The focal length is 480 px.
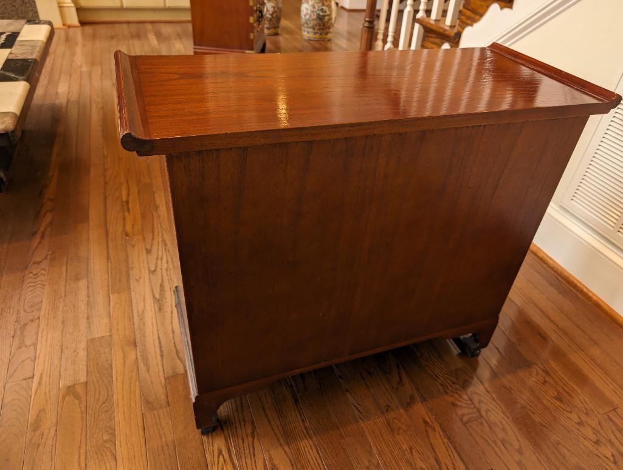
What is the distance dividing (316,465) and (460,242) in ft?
2.25

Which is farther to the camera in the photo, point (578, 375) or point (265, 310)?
point (578, 375)

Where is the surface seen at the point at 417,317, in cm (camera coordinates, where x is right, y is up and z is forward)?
(30, -24, 139)

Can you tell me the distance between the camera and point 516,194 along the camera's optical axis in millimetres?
1198

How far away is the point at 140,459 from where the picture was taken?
1.24 meters

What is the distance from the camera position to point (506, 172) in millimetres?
1140

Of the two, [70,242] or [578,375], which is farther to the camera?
[70,242]

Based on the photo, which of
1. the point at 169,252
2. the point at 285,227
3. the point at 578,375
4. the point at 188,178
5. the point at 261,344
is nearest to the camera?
the point at 188,178

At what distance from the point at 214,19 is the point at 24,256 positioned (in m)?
2.06

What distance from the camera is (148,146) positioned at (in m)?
0.78

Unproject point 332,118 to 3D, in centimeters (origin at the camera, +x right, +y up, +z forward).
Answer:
(4, 22, 91)

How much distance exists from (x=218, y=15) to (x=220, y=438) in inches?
108

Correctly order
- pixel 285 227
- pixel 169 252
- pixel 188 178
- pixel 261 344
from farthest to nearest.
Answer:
pixel 169 252
pixel 261 344
pixel 285 227
pixel 188 178

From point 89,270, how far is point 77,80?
2098mm

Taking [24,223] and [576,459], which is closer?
[576,459]

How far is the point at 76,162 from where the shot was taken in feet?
8.04

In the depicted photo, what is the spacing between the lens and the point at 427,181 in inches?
42.2

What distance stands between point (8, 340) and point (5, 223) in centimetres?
69

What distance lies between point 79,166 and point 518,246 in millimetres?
2071

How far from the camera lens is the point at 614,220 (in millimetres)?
1749

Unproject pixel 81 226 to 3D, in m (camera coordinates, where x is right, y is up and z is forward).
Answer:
(-0.96, 0.04, 2.02)

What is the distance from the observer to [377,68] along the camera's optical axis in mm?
1193

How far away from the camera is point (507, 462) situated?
1.29 metres
